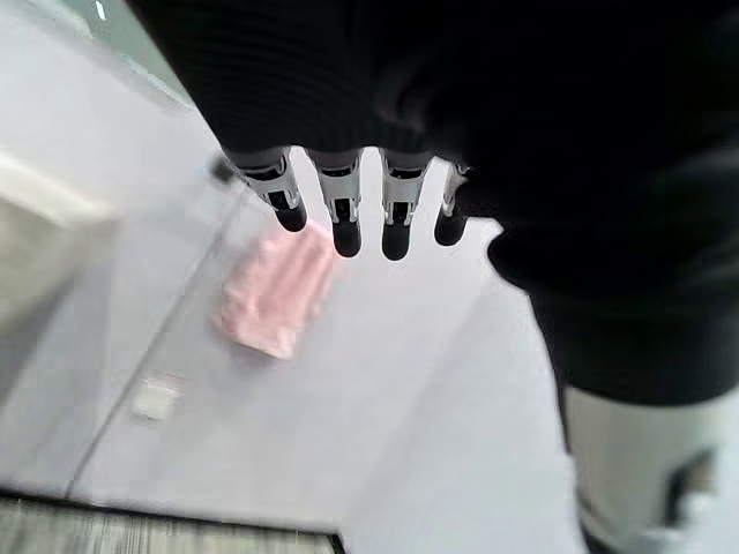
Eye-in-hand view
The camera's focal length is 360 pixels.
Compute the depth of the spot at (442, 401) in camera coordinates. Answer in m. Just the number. 1.016
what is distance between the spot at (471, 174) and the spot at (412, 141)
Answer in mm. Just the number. 29
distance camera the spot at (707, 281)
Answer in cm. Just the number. 5.9
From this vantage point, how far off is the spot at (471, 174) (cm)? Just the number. 7.0
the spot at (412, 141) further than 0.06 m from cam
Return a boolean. true
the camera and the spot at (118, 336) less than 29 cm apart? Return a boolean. false
